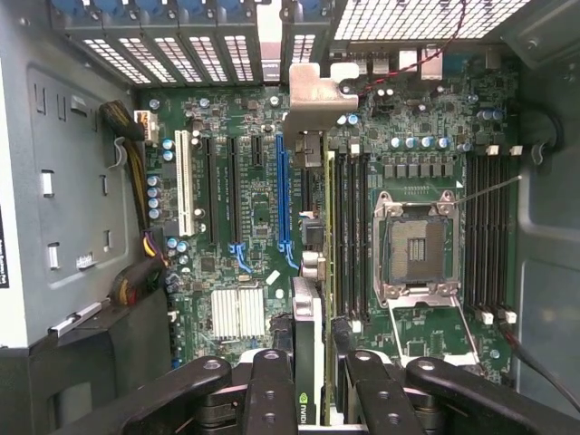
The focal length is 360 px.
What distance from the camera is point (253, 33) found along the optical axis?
20.1 cm

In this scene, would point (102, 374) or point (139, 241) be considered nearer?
point (102, 374)

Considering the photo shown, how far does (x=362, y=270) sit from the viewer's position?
31.0 cm

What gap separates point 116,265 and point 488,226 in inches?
12.07

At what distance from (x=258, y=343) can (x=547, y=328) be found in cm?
23.7

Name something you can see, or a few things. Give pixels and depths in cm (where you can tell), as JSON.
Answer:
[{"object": "bare CPU socket", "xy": [413, 240], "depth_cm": 31.0}, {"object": "gpu", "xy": [308, 326]}]

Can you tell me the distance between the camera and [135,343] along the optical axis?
8.91 inches

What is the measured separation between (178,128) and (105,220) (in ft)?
0.328

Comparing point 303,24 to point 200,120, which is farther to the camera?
point 200,120

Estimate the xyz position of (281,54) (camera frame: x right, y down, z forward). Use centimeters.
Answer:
(-0.5, -11.0, 23.4)

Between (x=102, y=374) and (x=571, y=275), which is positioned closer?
(x=102, y=374)

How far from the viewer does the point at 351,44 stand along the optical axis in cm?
26.7

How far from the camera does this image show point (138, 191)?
11.34 inches

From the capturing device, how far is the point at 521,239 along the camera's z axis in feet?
1.020

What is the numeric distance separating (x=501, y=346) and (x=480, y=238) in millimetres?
103

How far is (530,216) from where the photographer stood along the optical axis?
0.303 metres

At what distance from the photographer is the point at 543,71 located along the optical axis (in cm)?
27.7

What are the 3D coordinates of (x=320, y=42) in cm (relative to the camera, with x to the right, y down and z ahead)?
(1.9, -11.0, 21.6)
